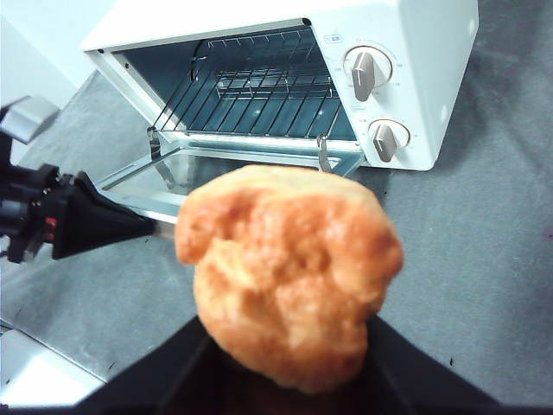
From where the picture was taken, the open oven @ 415,52 is about 27.4 cm away.
Side to side, the width of the golden-brown bread @ 289,268 is about 4.6 cm.
